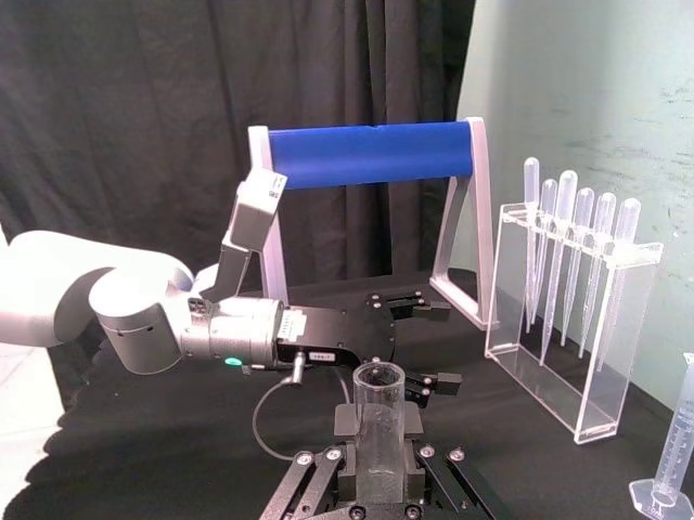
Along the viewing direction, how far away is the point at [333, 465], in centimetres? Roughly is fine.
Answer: 14 cm
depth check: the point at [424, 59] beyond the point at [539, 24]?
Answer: No
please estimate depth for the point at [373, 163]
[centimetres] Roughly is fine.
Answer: 52 cm
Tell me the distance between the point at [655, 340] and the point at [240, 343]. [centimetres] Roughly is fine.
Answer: 73 cm
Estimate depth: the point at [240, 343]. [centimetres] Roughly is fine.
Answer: 34 cm
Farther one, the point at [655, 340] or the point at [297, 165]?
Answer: The point at [655, 340]
